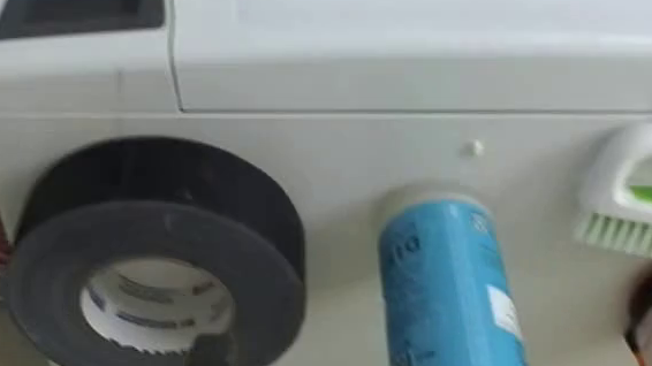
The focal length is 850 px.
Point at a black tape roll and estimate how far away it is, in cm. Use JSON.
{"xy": [148, 203], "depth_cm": 37.9}
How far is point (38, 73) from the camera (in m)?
0.384
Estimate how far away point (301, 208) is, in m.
0.445
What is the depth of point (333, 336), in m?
0.525
